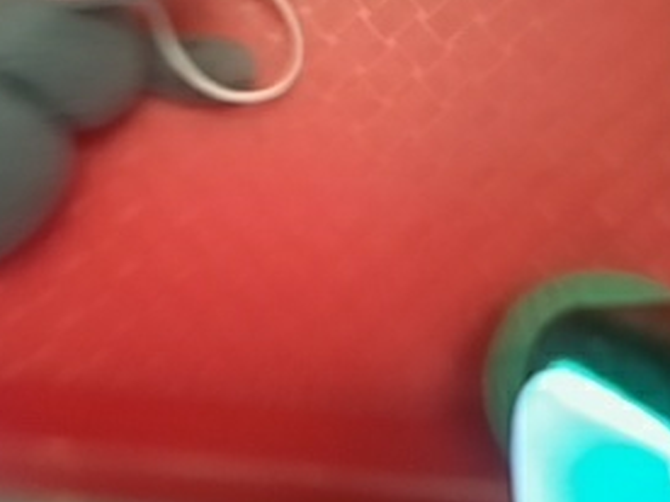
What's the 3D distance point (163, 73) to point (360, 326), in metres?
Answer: About 0.063 m, straight-line.
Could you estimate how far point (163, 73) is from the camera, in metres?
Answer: 0.155 m.
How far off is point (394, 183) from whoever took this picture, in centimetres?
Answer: 16.0 cm or so.
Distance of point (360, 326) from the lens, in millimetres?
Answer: Estimated at 161 mm.
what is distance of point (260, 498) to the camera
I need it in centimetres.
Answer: About 14.9 cm.
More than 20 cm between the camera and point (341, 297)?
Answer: no
